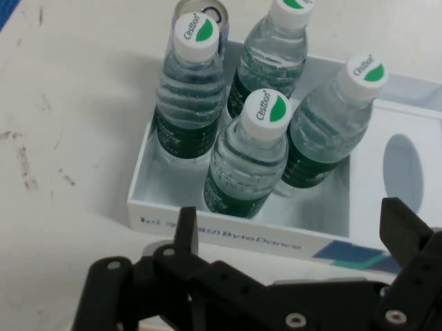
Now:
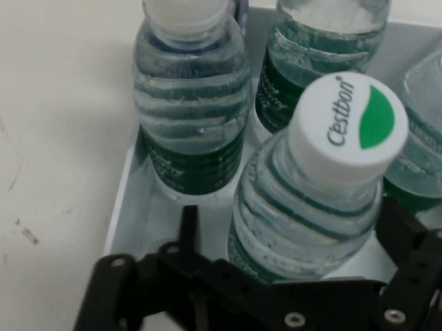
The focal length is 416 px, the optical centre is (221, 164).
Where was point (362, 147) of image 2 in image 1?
[270, 121]
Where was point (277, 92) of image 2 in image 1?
[241, 96]
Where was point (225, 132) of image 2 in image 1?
[208, 117]
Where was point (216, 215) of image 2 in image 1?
[196, 175]
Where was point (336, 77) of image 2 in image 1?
[263, 90]
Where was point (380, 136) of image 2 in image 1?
[279, 117]
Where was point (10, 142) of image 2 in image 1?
[54, 117]
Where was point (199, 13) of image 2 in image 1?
[202, 53]
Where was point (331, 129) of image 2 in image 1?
[258, 112]
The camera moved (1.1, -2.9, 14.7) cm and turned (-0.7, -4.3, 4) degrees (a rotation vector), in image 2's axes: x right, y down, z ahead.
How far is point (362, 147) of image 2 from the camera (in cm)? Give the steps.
In image 1: (270, 121)
Lens distortion: small
Corrected for the turn = (270, 121) rotated by (0.7, 4.3, -4) degrees = (299, 111)
Disparity in x = 299 - 362 = -63 px
Pixels from centre = 299 - 221 = 78 px
Depth = (focal length * move right - pixels from centre * move ahead) / disparity = (416 * 1.1 - 78 * 14.7) / (-63) = (457.6 - 1146.6) / (-63) = -689 / (-63) = 10.9 cm
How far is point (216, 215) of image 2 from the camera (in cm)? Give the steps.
In image 1: (196, 175)
Lens distortion: small
Corrected for the turn = (196, 175) rotated by (0.7, 4.3, -4) degrees = (228, 171)
Disparity in y = 171 - 215 = -44 px
Pixels from centre = 171 - 164 = 7 px
Depth = (focal length * move down - pixels from centre * move ahead) / disparity = (416 * (-2.9) - 7 * 14.7) / (-44) = (-1206.4 - 102.9) / (-44) = -1309.3 / (-44) = 29.8 cm
